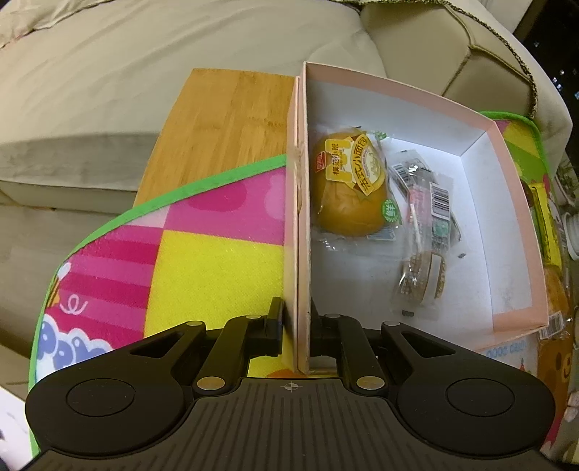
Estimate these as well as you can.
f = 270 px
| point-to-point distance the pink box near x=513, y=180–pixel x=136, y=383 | 0.251 metres |
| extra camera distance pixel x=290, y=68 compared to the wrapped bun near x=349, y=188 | 0.132 metres |
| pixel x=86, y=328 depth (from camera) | 0.112 metres |
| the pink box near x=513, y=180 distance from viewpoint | 0.159 metres |
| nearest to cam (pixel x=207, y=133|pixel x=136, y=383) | Pixel x=136, y=383 |
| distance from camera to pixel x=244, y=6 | 0.321 metres |
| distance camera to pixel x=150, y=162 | 0.156 metres |
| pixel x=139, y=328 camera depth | 0.119 metres |
